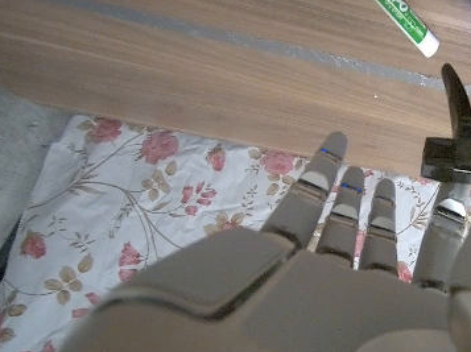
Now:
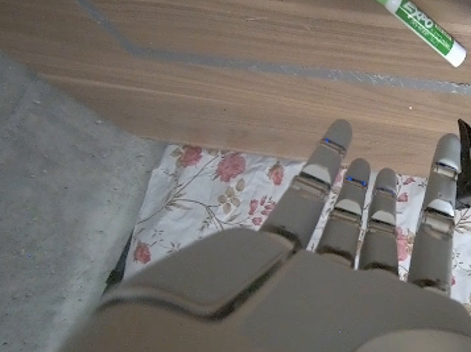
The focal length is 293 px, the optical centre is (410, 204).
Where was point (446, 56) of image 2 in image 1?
[419, 44]
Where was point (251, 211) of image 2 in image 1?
[184, 199]
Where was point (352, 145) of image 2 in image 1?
[311, 134]
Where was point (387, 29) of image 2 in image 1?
[356, 7]
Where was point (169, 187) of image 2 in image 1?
[75, 166]
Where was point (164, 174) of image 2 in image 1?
[68, 150]
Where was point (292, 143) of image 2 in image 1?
[237, 124]
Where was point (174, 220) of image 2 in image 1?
[82, 207]
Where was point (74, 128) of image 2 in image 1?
out of view
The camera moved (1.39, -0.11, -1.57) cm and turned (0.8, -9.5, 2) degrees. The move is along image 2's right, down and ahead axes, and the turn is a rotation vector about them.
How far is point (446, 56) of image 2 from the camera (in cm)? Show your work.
Same point in image 1: (419, 44)
Lens distortion: small, but non-square pixels can throw off triangulation
Depth ≈ 29.6 cm
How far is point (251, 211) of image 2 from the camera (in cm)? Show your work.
Same point in image 1: (184, 199)
Lens distortion: small
With the camera's turn undone = (184, 199) rotated by (-0.8, 9.5, -2) degrees = (253, 210)
Parallax in x = 253 - 251 = 2 px, too small to triangulate
Depth ≈ 59.2 cm
